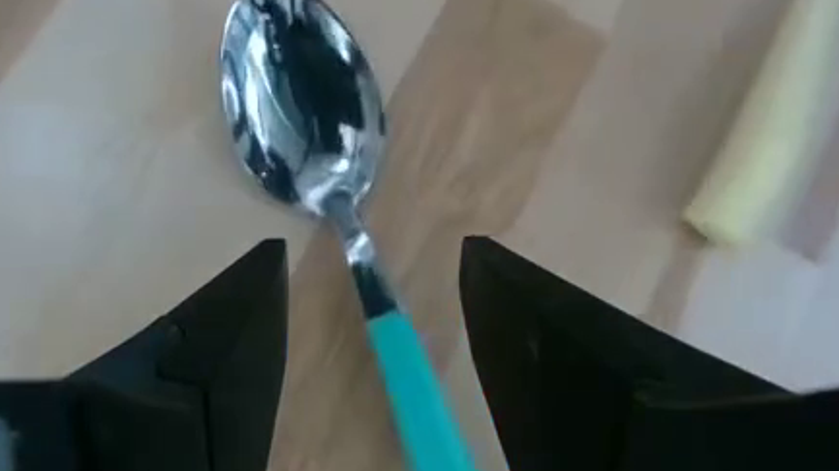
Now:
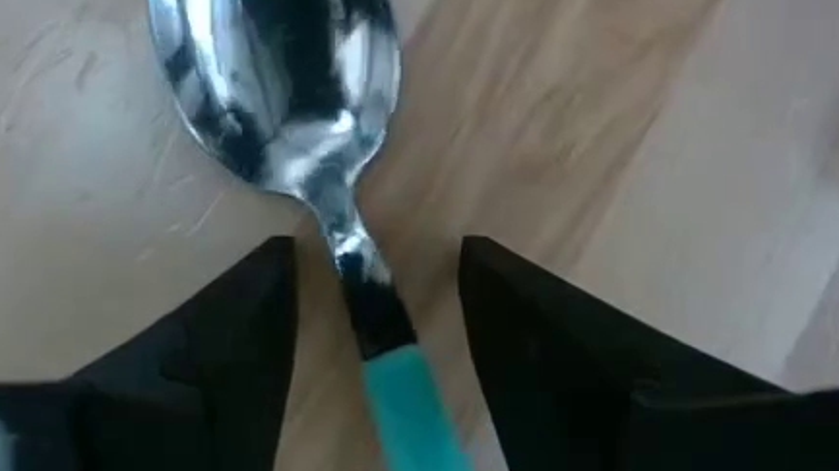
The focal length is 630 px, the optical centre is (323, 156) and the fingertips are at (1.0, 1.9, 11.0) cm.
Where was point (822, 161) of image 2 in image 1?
[641, 211]
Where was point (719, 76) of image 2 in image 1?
[570, 156]
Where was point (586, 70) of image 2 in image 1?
[487, 155]
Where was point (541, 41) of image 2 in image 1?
[459, 137]
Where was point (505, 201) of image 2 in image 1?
[437, 239]
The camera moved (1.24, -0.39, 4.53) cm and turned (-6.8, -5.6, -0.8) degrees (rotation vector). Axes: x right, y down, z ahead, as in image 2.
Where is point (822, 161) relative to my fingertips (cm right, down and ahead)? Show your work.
Same point in image 1: (641, 211)
Lens distortion: small
Corrected for the turn = (641, 211) rotated by (6.8, 5.6, 0.8) degrees = (721, 142)
Shift in x = 721 - 822 = -101 px
Pixels from centre = 721 - 323 = 398 px
Depth = (focal length × move right - pixels from centre × move ahead) / shift = (630 × 1.24 - 398 × 4.53) / (-101) = (781.2 - 1802.94) / (-101) = -1021.74 / (-101) = 10.1 cm
Right of the camera = (x - centre x) × depth / focal length = (822 - 323) × 10.1 / 630 = 8.0 cm
Down from the camera = (y - centre y) × depth / focal length = (161 - 156) × 10.1 / 630 = 0.1 cm
From the fingertips = (right, down, depth) - fingertips = (8.0, 0.1, 10.1) - (1.0, 1.9, 11.0) = (7.0, -1.8, -0.9) cm
Would closing now pinch that exact spot? no
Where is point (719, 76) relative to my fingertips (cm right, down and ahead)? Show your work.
Same point in image 1: (570, 156)
Lens distortion: small
Corrected for the turn = (570, 156) rotated by (6.8, 5.6, 0.8) degrees = (647, 83)
Shift in x = 647 - 719 = -72 px
Pixels from centre = 647 - 323 = 324 px
Depth = (focal length × move right - pixels from centre × move ahead) / shift = (630 × 1.24 - 324 × 4.53) / (-72) = (781.2 - 1467.72) / (-72) = -686.52 / (-72) = 9.5 cm
Right of the camera = (x - centre x) × depth / focal length = (719 - 323) × 9.5 / 630 = 6.0 cm
Down from the camera = (y - centre y) × depth / focal length = (76 - 156) × 9.5 / 630 = -1.2 cm
From the fingertips = (right, down, depth) - fingertips = (6.0, -1.2, 9.5) - (1.0, 1.9, 11.0) = (5.0, -3.1, -1.5) cm
Would closing now pinch that exact spot? no
